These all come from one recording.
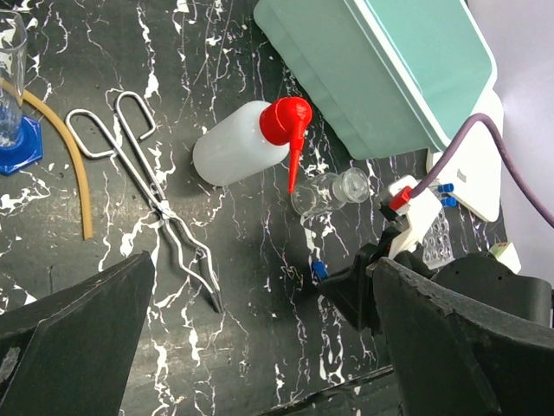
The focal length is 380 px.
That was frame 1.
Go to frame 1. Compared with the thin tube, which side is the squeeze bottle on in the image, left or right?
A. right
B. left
B
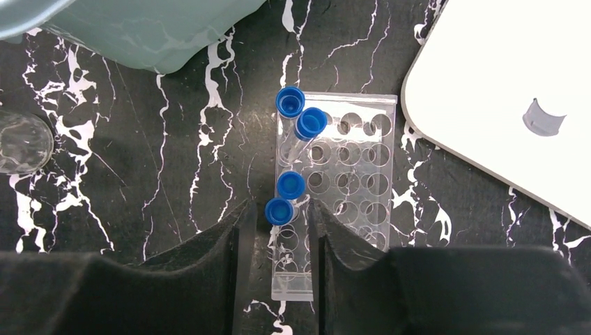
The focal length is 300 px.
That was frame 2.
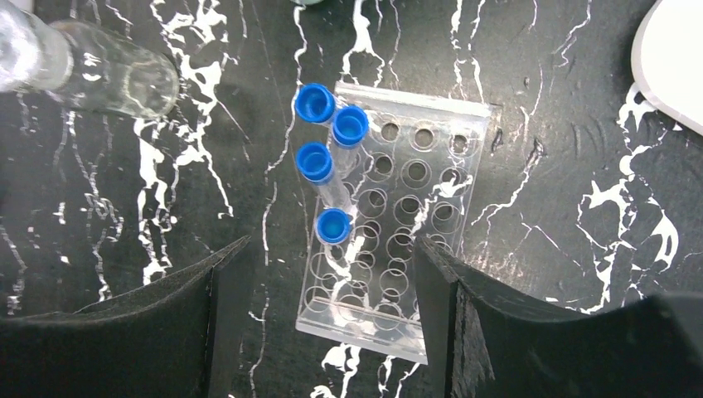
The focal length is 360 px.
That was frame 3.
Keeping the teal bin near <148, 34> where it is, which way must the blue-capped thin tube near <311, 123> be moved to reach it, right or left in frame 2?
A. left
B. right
A
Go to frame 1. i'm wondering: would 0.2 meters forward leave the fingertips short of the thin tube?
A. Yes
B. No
B
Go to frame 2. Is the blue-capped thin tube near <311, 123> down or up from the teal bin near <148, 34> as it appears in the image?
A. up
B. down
B
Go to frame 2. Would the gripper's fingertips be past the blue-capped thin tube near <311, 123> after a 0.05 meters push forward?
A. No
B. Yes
B
